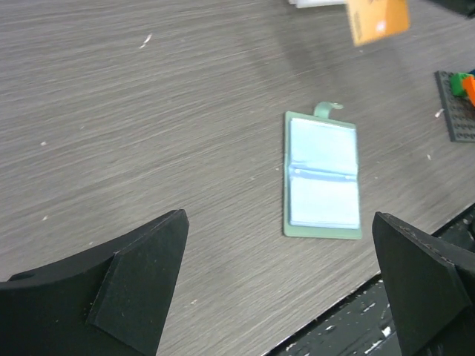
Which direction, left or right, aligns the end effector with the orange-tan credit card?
Hmm, right.
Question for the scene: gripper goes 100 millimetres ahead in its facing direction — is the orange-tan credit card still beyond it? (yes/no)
yes
